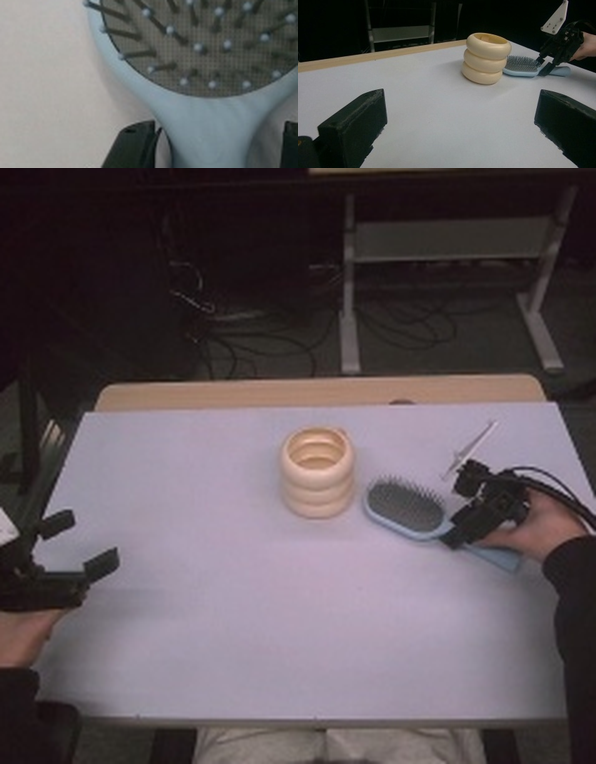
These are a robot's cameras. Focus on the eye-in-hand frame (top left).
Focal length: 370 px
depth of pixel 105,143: 0.115 metres
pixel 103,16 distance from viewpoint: 0.088 metres
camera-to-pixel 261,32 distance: 0.081 metres
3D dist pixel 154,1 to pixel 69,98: 0.049 metres
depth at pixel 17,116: 0.122 metres
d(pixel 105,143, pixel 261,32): 0.060 metres
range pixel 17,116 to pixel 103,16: 0.053 metres
